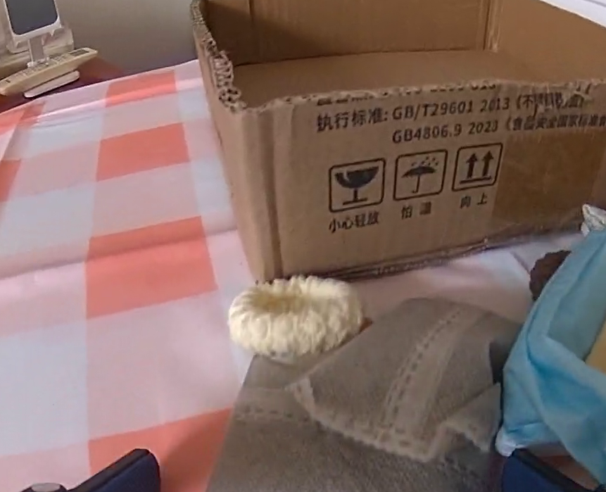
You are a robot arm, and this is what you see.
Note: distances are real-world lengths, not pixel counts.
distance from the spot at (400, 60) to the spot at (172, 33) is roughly 0.71 metres
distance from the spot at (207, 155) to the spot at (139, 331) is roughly 0.13 metres
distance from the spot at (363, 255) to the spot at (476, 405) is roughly 0.09 metres
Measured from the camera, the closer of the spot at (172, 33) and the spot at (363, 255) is the spot at (363, 255).
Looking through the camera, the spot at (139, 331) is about 0.19 metres away.
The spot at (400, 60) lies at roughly 0.39 metres from the camera.
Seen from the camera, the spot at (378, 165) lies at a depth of 0.18 metres.
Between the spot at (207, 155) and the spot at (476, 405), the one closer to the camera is the spot at (476, 405).
